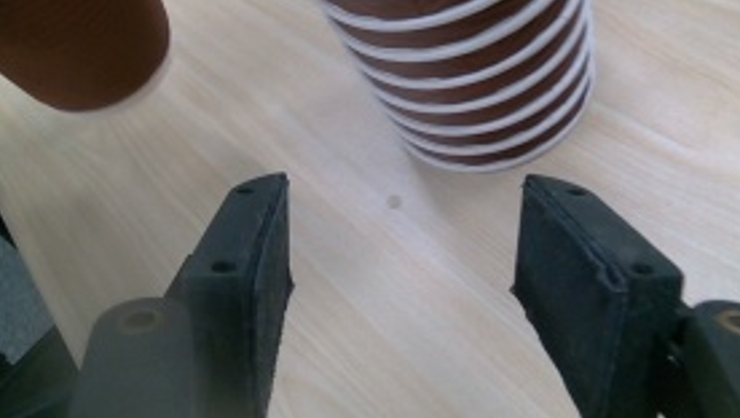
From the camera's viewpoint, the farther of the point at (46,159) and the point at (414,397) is the point at (46,159).
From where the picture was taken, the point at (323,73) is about 11.4 in away.
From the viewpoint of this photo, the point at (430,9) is 6.2 in away.
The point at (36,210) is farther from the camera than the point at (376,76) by 5.1 in.
